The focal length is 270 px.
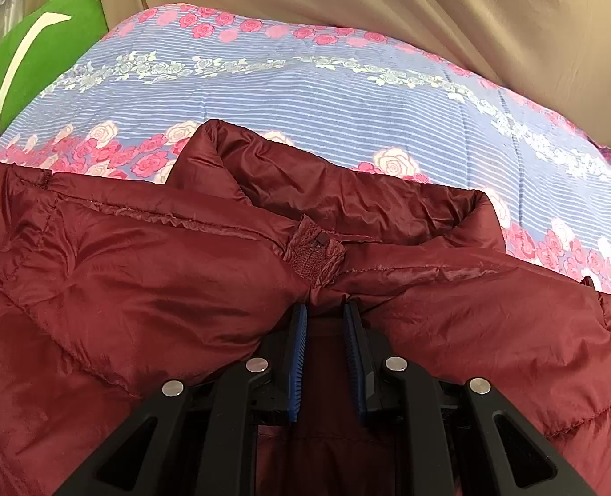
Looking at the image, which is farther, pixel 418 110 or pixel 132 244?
pixel 418 110

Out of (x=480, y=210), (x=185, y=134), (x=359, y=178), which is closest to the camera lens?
(x=480, y=210)

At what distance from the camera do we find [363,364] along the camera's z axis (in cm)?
7.6

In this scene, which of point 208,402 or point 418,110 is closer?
point 208,402

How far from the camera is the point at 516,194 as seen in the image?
20.0 centimetres

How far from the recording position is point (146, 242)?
0.351ft

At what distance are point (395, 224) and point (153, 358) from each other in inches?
5.56

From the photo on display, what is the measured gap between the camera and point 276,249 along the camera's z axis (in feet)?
0.399

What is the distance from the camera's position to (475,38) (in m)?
0.253

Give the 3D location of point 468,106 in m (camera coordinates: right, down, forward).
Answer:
(0.180, -0.159, 0.237)

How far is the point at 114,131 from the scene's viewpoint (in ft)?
0.726

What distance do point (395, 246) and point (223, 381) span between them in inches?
3.66

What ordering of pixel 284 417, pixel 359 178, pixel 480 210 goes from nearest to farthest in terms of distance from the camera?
pixel 284 417 → pixel 480 210 → pixel 359 178

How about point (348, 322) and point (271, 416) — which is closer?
point (271, 416)

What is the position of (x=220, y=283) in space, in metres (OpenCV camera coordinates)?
(-0.033, 0.014, 0.104)

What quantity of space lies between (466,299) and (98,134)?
0.345 metres

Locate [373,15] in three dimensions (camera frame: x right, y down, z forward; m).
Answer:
(0.093, -0.341, 0.285)

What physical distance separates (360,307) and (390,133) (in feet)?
0.555

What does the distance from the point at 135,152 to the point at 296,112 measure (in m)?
0.155

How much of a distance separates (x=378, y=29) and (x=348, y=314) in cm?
41.8

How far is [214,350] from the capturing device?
0.102m

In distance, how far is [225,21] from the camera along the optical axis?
0.315 m

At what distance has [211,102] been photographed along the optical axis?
24.0cm
